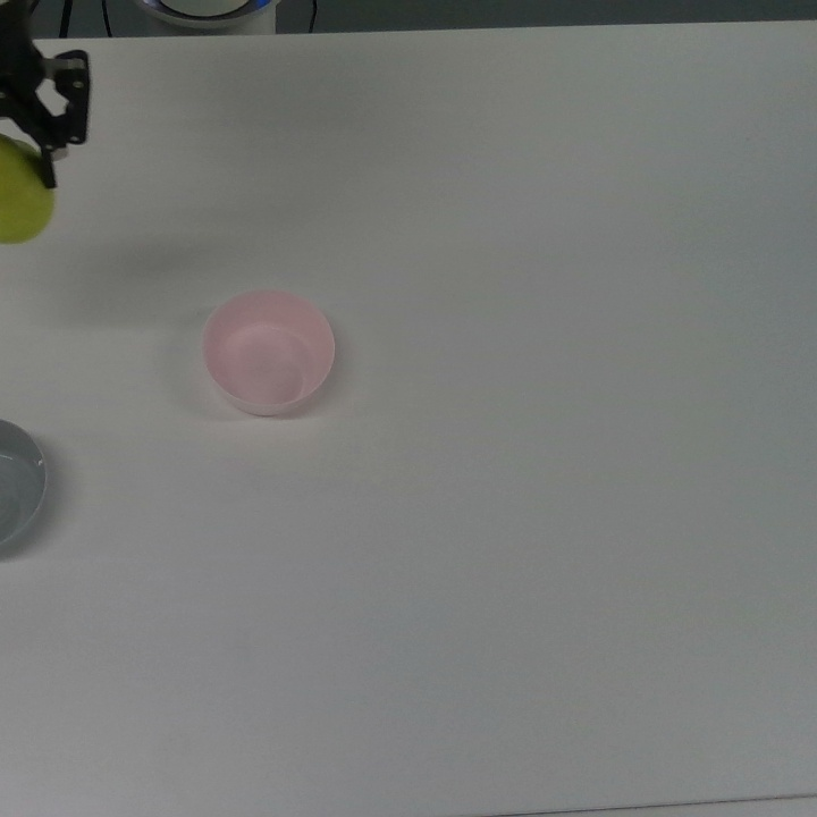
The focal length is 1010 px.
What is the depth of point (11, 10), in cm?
58.5
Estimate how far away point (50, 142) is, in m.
0.690
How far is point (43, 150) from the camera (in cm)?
70.0
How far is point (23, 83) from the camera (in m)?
0.645
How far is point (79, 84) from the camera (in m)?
0.649
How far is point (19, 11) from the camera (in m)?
0.595
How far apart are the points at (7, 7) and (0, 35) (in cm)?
1.7
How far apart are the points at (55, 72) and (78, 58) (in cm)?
1.9
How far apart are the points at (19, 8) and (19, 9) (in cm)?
0.1
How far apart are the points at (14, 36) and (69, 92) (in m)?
0.063
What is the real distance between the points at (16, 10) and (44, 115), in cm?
10.9
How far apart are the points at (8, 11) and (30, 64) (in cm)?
5.3
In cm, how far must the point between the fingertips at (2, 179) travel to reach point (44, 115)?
6.5
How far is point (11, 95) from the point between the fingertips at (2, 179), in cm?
9.8
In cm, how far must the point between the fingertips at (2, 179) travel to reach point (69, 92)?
10.6
